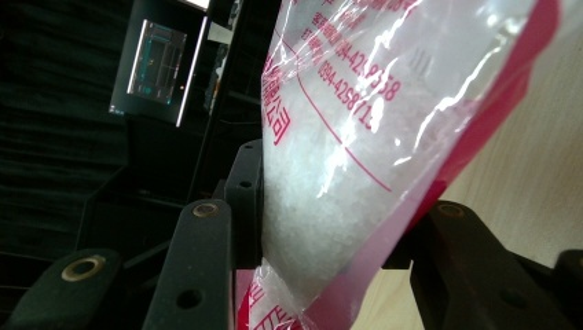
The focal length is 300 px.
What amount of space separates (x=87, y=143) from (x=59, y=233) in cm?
80.5

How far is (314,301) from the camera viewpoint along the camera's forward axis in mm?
76

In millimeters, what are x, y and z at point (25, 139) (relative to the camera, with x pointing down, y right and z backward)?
(-186, -1926, -2144)

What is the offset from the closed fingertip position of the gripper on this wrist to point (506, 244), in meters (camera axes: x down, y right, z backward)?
(0.040, 0.104, -0.044)

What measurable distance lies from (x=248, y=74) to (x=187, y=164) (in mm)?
775

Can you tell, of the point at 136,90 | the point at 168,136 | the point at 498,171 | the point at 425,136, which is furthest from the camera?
the point at 168,136

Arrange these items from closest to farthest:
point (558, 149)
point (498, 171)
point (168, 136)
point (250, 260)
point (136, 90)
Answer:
1. point (250, 260)
2. point (558, 149)
3. point (498, 171)
4. point (136, 90)
5. point (168, 136)

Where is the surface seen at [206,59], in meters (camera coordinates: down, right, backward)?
(-0.595, -0.475, -1.677)

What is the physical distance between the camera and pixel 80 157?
7.329ft

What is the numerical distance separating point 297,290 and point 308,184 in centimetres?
2.8

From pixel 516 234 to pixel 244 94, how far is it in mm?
1556

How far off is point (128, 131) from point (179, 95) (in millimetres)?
459

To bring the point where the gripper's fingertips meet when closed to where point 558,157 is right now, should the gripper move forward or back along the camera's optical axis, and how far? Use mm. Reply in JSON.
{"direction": "forward", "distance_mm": 32}

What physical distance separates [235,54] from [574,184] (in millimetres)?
1182

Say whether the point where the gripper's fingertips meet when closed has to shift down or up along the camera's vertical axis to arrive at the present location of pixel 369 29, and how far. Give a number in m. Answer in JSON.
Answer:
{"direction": "up", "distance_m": 0.035}

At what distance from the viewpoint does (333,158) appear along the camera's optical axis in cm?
6.9

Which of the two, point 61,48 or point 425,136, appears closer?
point 425,136

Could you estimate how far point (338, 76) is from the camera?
0.075 m

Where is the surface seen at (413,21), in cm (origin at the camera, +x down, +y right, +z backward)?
(-3.1, 2.6, -6.4)

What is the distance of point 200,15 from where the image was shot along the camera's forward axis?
1.569 meters

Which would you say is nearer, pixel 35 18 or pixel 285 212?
pixel 285 212

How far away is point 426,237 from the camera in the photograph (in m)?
0.071

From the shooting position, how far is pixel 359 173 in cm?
6.5

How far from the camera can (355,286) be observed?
0.225 feet

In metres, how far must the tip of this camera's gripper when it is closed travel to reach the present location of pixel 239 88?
1.601

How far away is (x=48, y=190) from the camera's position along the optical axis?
89.48 inches

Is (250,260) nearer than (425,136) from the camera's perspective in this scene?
No
